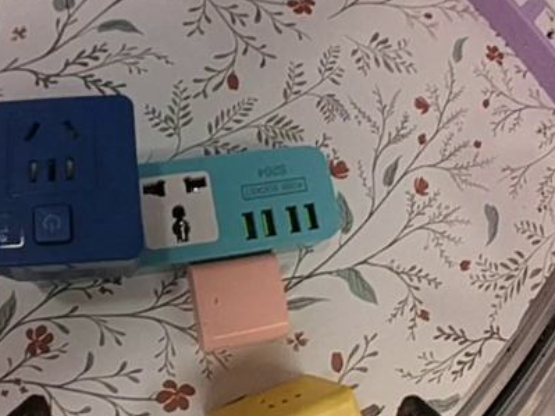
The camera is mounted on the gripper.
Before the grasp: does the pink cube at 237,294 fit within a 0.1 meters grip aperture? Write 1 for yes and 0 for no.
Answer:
1
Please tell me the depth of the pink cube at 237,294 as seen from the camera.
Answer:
About 8.4 inches.
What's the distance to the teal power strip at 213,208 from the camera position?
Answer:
Close to 8.6 inches.
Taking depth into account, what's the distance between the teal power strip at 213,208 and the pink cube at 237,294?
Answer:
~1.6 inches
